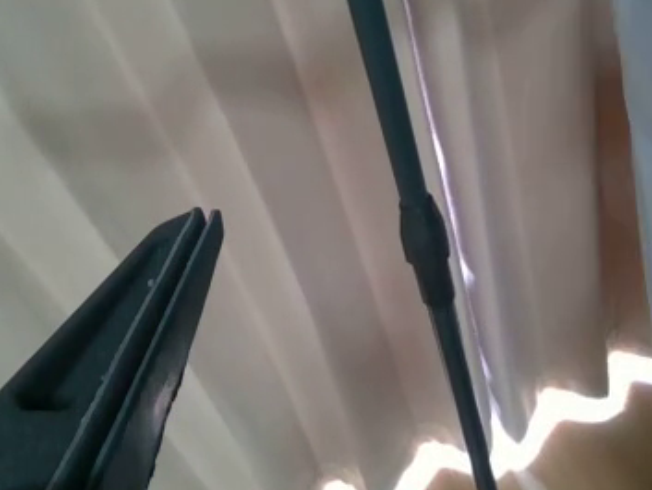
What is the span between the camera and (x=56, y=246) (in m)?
0.690

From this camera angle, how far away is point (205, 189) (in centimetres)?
69.7

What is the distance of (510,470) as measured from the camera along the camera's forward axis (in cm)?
110.2

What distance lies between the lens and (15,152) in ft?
2.010
